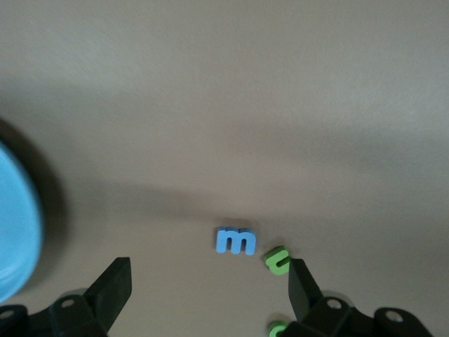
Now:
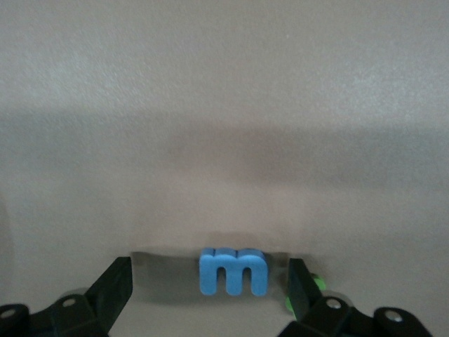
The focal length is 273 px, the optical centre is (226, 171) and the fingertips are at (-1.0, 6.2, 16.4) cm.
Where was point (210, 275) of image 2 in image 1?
[223, 241]
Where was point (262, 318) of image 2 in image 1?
[248, 268]
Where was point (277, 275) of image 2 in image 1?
[261, 245]
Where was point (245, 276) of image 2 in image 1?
[242, 243]
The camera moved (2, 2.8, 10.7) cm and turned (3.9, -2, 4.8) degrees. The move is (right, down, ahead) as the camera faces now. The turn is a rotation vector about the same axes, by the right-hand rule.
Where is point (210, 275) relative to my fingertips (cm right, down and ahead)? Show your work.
In image 1: (223, 241)
Lens distortion: small
With the camera's turn undone = (223, 241) rotated by (-3.9, 2, -4.8) degrees = (239, 261)
Parallax in x = 239 − 210 = 29 px
Pixels from centre = 239 − 226 = 13 px
Depth = (focal length × move right − pixels from centre × move ahead) ÷ parallax = (273 × 2 − 13 × 10.7) ÷ 29 = (546 − 139.1) ÷ 29 = 406.9 ÷ 29 = 14.0 cm
Right of the camera = (x − centre x) × depth ÷ focal length = (210 − 226) × 14.0 ÷ 273 = -0.8 cm
Down from the camera = (y − centre y) × depth ÷ focal length = (275 − 171) × 14.0 ÷ 273 = 5.3 cm
Offset = (right, down, depth) − fingertips = (-0.8, 5.3, 14.0) − (-1.0, 6.2, 16.4) = (0.2, -0.9, -2.4) cm
Would closing now pinch that exact spot? maybe
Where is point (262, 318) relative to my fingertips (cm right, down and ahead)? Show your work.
In image 1: (248, 268)
Lens distortion: small
With the camera's turn undone = (248, 268) rotated by (-3.9, 2, -4.8) degrees = (267, 287)
Parallax in y = 287 − 318 = -31 px
Pixels from centre = 287 − 171 = 116 px
Depth = (focal length × move down − pixels from centre × move ahead) ÷ parallax = (273 × 2.8 − 116 × 10.7) ÷ (-31) = (764.4 − 1241.2) ÷ (-31) = -476.8 ÷ (-31) = 15.4 cm
Right of the camera = (x − centre x) × depth ÷ focal length = (262 − 226) × 15.4 ÷ 273 = 2.0 cm
Down from the camera = (y − centre y) × depth ÷ focal length = (318 − 171) × 15.4 ÷ 273 = 8.3 cm
Offset = (right, down, depth) − fingertips = (2.0, 8.3, 15.4) − (-1.0, 6.2, 16.4) = (3.0, 2.1, -1.0) cm
Would closing now pinch that exact spot? no
